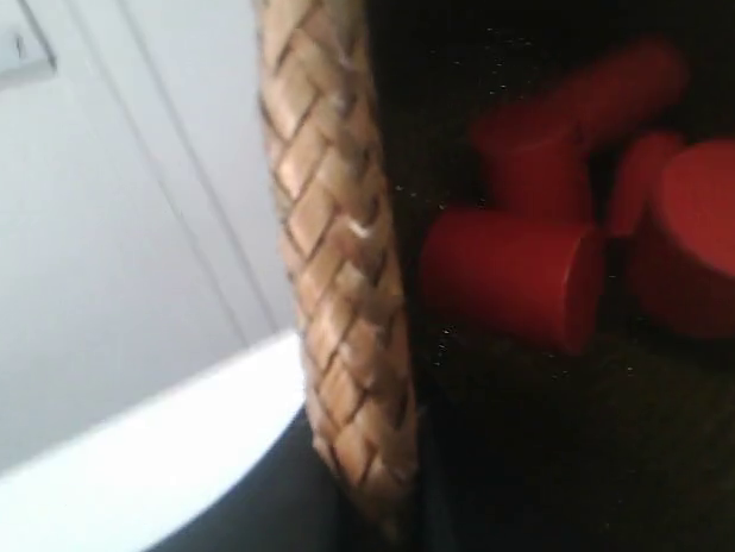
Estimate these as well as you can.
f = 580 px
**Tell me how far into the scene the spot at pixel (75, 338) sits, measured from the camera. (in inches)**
Somewhere near 29.4 in.

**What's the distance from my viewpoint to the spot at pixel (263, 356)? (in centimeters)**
Roughly 71.5 cm from the viewpoint.

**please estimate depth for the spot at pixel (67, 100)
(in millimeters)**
Maybe 636 mm.

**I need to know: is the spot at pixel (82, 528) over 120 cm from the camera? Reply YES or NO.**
NO

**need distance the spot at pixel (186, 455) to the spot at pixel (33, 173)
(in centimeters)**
35.4 cm or so.

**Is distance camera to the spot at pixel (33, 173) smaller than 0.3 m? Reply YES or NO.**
NO

